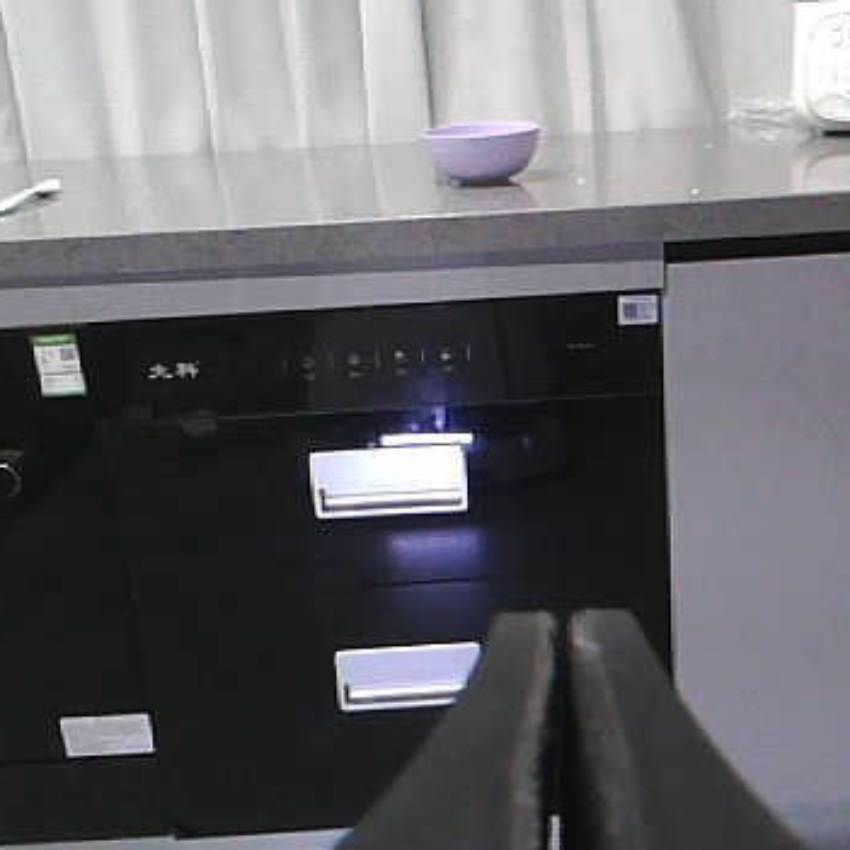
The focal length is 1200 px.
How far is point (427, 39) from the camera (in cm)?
169.3
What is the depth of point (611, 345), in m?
1.19
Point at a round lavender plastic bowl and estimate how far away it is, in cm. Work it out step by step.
Position in the image: (495, 148)
Edge pixels: (429, 152), (531, 152)
Span in pixels = 531 - 429 = 102 px
Physical span ≈ 11.2 cm
Depth = focal length * physical span / span in pixels = 1200 * 11.2 / 102 = 131.8 cm
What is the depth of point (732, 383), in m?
1.20
